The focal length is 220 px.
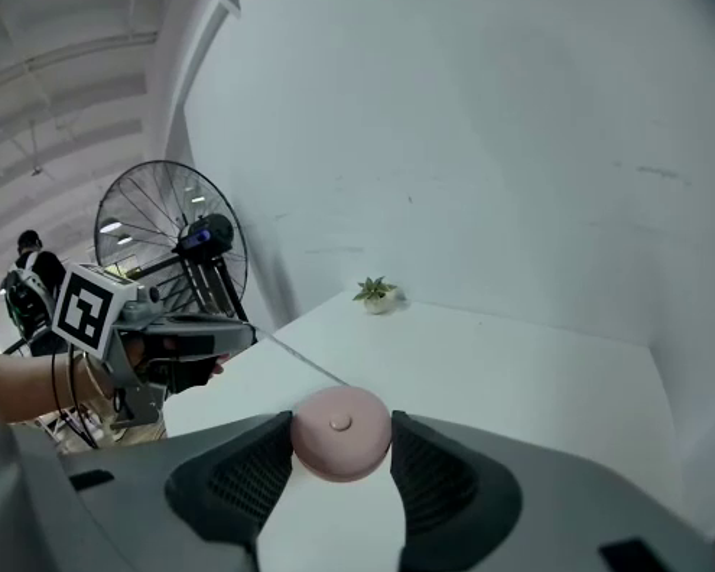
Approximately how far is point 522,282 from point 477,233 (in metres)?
0.128

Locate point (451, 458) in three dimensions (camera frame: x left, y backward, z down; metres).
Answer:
(-0.030, -0.053, 0.052)

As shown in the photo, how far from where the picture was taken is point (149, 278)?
2044 mm

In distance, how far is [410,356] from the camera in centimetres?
36.9

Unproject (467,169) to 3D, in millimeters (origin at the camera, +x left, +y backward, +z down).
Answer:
(-204, -364, -218)

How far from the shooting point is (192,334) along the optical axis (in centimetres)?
16.1

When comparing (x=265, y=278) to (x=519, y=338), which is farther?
(x=265, y=278)

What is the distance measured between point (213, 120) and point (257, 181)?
22.42 inches

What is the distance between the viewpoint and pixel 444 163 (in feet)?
1.269

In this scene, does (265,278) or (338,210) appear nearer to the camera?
(338,210)

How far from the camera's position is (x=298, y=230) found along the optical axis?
0.763 metres

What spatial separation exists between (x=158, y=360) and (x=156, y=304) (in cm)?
6.5

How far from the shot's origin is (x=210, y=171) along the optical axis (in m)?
1.111

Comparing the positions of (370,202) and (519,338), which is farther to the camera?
(370,202)

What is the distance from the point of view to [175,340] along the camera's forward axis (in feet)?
0.496

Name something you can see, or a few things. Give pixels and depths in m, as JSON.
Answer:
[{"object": "case", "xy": [341, 434], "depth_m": 0.090}]

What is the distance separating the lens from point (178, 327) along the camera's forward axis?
157 mm

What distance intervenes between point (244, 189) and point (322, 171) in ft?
1.805
